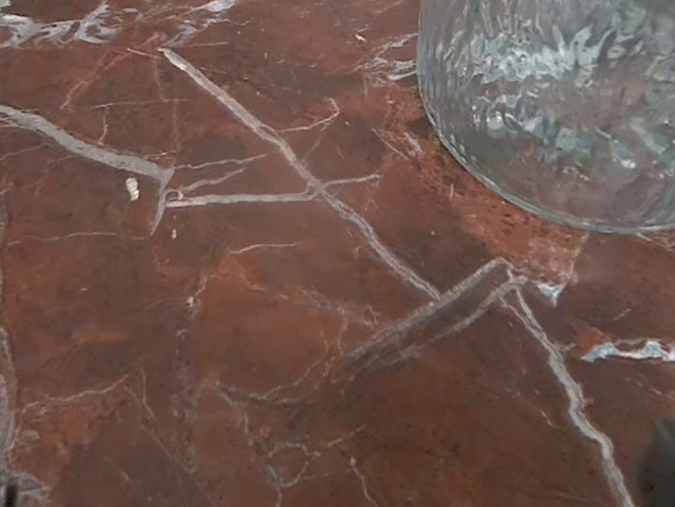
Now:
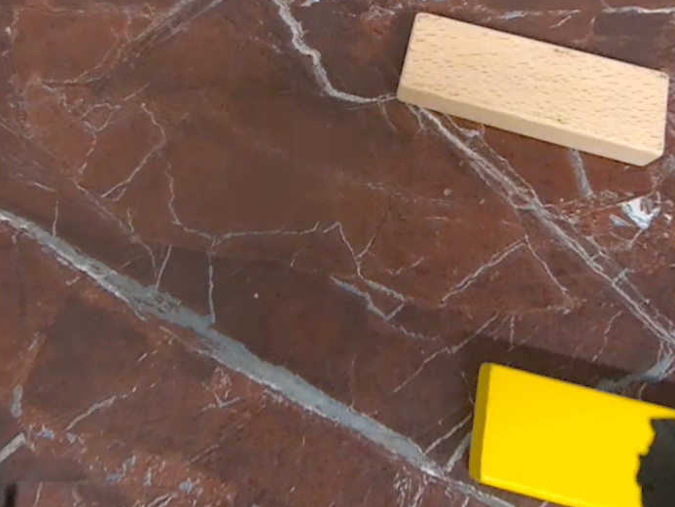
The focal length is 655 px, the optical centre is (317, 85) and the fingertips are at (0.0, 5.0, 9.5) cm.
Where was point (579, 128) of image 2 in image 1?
out of view
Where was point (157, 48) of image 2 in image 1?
[377, 374]
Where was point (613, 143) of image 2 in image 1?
out of view
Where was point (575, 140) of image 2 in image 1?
out of view
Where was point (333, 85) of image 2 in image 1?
[635, 501]
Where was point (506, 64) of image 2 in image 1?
out of view
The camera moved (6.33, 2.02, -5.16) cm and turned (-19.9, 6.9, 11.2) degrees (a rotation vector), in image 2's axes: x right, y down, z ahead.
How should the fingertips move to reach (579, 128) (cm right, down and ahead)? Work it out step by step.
Same point in image 1: out of view, so can't triangulate
Depth by eye ≈ 22.2 cm
Right of the camera = (x - centre x) · depth / focal length = (579 - 317) · 22.2 / 655 = 8.9 cm
Down from the camera = (y - centre y) · depth / focal length = (128 - 85) · 22.2 / 655 = 1.5 cm
Offset = (right, down, depth) - fingertips = (8.9, 1.5, 22.2) - (0.0, 5.0, 9.5) = (8.9, -3.5, 12.7) cm
Between the fingers? no
